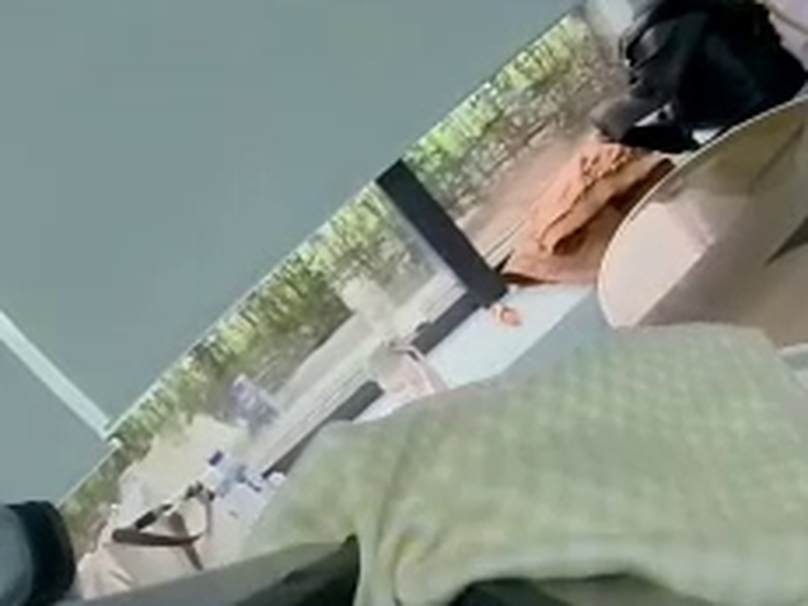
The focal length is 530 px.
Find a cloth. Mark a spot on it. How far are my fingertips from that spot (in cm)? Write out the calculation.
Where the fingertips would meet: pixel (375, 535), depth ~ 10.7 cm
Cloth: pixel (568, 229), depth ~ 105.2 cm
Ahead = object depth - fingertip depth = 105.2 - 10.7 = 94.5 cm
Right of the fingertips ~ 33.2 cm
Down from the fingertips ~ -16.7 cm
Distance = sqrt(ahead**2 + right**2 + down**2) = sqrt(94.5**2 + 33.2**2 + (-16.7)**2) = 101.5 cm
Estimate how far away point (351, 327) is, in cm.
156.0
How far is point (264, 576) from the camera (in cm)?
8.5
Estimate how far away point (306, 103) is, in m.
1.02
